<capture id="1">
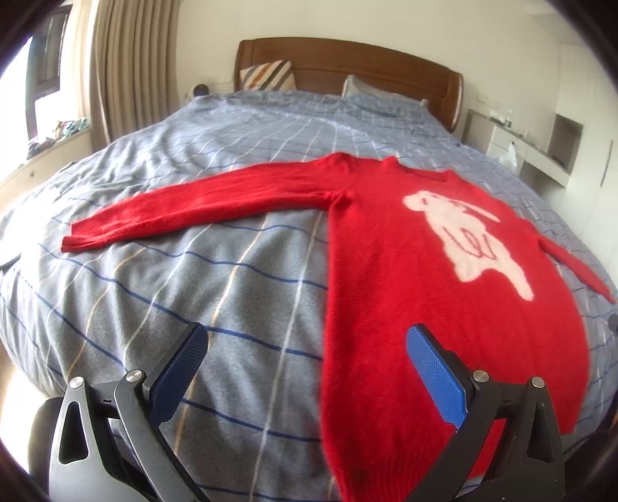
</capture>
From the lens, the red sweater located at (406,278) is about 17.3 cm away.
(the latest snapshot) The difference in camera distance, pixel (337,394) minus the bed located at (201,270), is -4.4 cm.
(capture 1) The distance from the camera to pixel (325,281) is 17.3 cm.
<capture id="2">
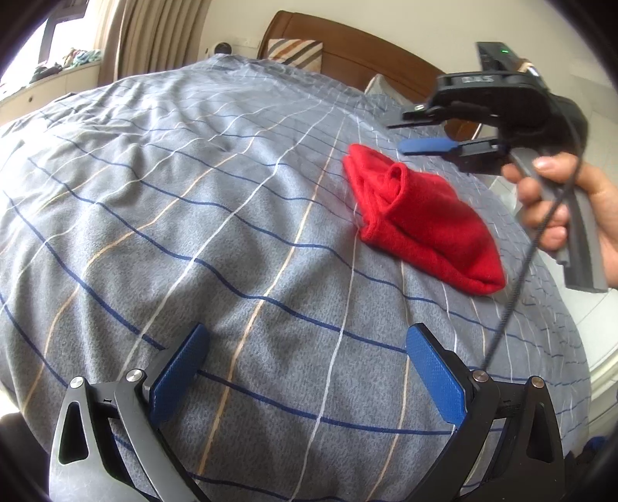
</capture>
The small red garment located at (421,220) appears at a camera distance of 19.4 cm.
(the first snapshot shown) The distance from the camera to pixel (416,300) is 15.8 cm.
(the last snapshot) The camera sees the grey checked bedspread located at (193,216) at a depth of 14.9 cm.
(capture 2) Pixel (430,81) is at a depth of 120.6 cm.
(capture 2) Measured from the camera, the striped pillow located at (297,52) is 119.8 cm away.
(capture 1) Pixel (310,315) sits 15.3 cm from the camera.
